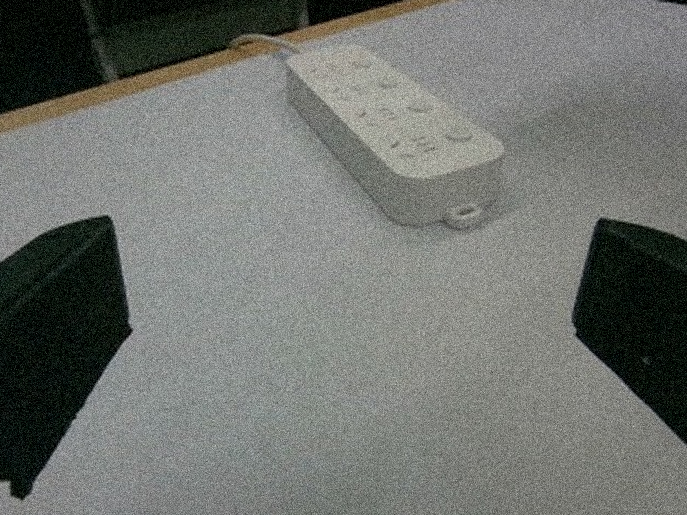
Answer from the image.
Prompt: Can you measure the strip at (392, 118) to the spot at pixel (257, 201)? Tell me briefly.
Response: Looks like 3.8 in.

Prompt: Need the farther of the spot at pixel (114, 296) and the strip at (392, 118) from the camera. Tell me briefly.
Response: My answer is the strip at (392, 118).

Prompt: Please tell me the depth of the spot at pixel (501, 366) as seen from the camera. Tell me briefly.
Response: It's 7.7 in away.

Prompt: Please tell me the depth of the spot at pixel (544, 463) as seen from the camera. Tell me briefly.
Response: That's 6.5 in.

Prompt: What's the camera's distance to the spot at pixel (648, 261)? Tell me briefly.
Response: Around 3.0 in.

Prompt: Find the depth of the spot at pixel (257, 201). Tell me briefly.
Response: Roughly 11.3 in from the viewpoint.

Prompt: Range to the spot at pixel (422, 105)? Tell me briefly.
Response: It's about 11.8 in away.

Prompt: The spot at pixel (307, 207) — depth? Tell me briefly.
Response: 11.0 in.

